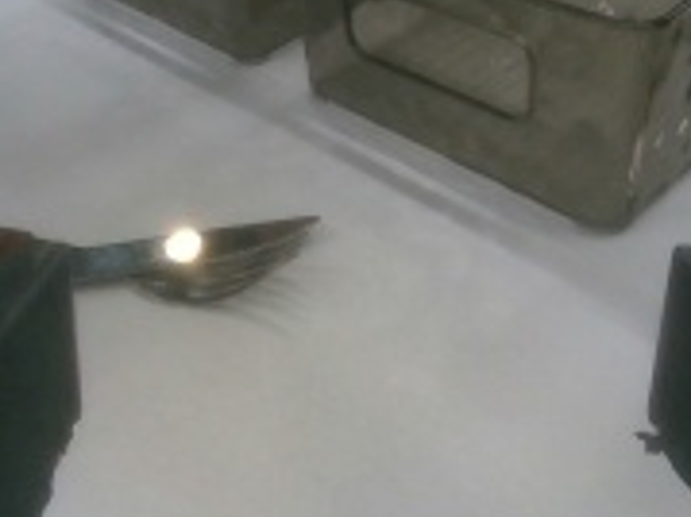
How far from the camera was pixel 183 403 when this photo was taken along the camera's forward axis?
24.2 centimetres

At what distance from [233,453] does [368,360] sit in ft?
0.159

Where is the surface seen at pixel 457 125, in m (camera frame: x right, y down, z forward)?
(0.039, -0.048, 0.302)

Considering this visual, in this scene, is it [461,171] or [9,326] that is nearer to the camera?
[9,326]

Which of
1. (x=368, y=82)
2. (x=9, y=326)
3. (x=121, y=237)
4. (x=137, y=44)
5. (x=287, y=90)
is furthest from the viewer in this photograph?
(x=137, y=44)

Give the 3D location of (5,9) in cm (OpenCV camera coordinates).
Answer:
(-19.0, -13.9, 45.2)

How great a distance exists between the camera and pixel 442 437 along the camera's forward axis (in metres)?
0.228

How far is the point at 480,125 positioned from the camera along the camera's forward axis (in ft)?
0.960

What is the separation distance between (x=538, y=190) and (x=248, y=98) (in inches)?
5.44

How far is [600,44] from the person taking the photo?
0.240m

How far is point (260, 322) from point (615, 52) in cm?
13.1

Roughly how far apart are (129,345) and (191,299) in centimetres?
2.6

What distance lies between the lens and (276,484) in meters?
0.221

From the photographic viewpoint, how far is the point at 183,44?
1.330ft

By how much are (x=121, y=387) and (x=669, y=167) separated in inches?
7.51

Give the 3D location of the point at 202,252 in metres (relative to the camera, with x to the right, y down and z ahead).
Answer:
(-0.049, -0.002, 0.281)

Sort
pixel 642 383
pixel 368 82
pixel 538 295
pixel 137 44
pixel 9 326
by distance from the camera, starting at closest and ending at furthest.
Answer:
pixel 9 326 < pixel 642 383 < pixel 538 295 < pixel 368 82 < pixel 137 44

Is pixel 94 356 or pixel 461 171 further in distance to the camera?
pixel 461 171

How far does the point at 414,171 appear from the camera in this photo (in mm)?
315

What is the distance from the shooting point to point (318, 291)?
0.273 m

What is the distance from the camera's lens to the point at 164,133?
1.141ft

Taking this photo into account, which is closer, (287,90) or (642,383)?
(642,383)
